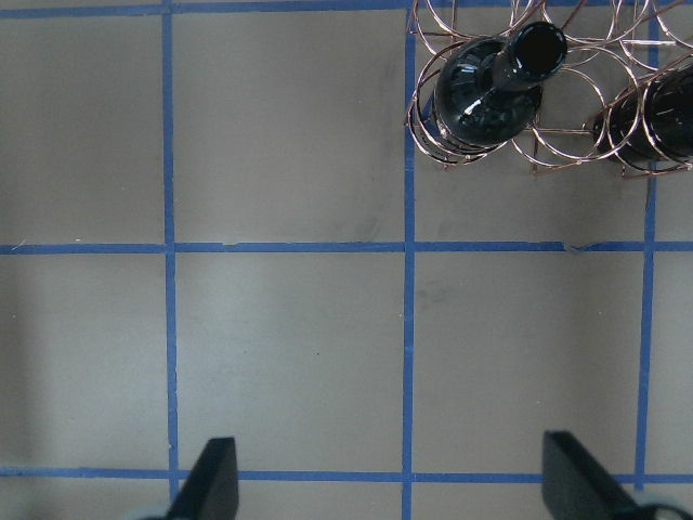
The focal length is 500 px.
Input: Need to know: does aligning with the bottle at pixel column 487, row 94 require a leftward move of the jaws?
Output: No.
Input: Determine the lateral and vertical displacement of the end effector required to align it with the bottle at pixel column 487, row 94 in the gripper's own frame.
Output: The gripper should go 0.073 m to the right and 0.146 m up.
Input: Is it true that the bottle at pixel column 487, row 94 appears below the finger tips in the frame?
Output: No.
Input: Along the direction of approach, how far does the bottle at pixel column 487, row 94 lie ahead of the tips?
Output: About 0.162 m along the axis.
